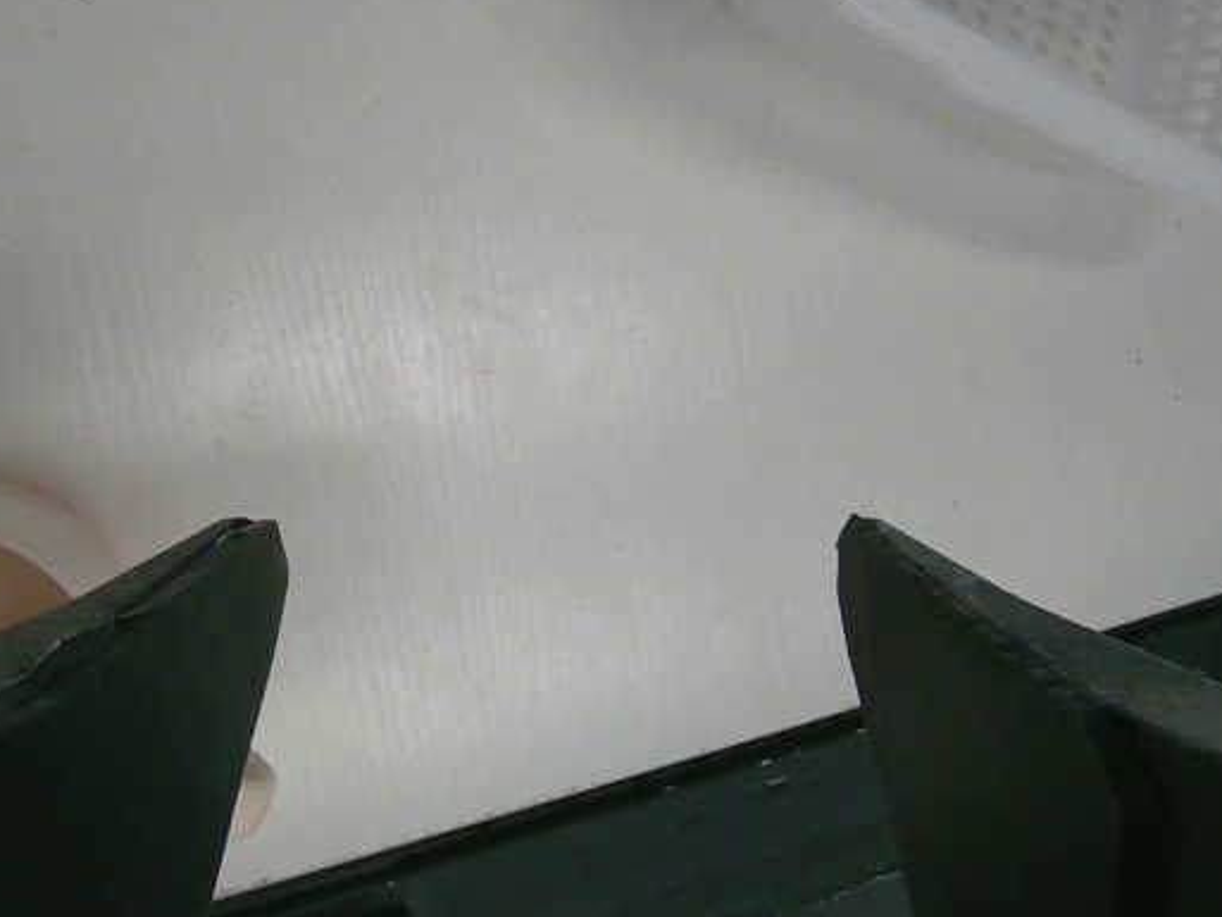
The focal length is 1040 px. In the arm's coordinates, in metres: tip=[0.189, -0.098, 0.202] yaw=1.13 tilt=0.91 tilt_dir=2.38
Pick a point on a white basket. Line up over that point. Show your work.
White basket: pixel (1208, 25)
Going straight down, the gripper lands at: (338, 460)
Gap right in the picture ≈ 0.335 m
Gap up in the picture ≈ 0.168 m
Picture right, in the arm's axes = (cos(yaw), sin(yaw)) = (cos(1.13), sin(1.13)) = (0.427, 0.904)
Picture up, in the arm's axes = (-sin(yaw), cos(yaw)) = (-0.904, 0.427)
Move = gap right · picture right + gap up · picture up = 0.335 · (0.427, 0.904) + 0.168 · (-0.904, 0.427) = (-0.009, 0.375) m
New position = tip + move = (0.189, -0.098) + (-0.009, 0.375) = (0.180, 0.277) m
Distance to move = √((-0.009)² + 0.375²) = 0.375 m
Lined up to begin with (within 0.02 m)? 0.375 ≥ 0.02, so no
